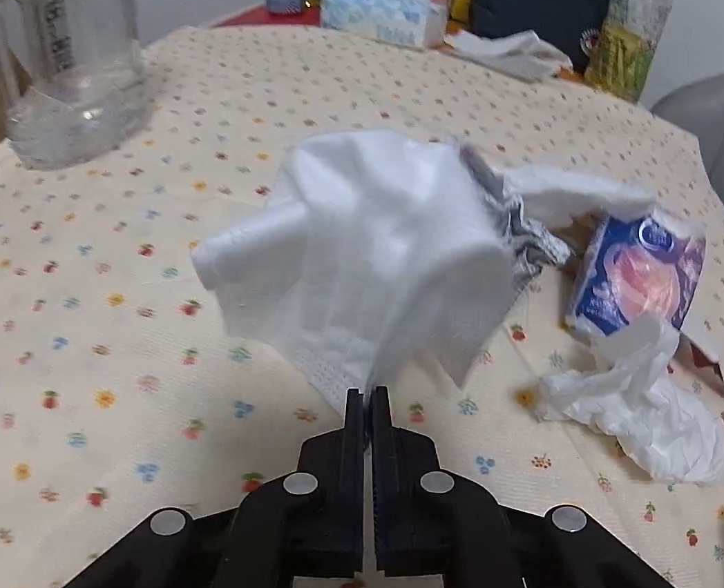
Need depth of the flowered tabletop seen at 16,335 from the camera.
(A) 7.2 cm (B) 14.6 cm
B
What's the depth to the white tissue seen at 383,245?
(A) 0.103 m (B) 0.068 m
A
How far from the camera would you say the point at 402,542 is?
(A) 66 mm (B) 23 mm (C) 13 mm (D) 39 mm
A
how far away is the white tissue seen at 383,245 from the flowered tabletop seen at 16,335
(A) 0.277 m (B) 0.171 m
B
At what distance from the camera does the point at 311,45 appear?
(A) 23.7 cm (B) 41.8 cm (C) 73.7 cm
B
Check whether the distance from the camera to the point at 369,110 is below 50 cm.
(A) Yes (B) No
A
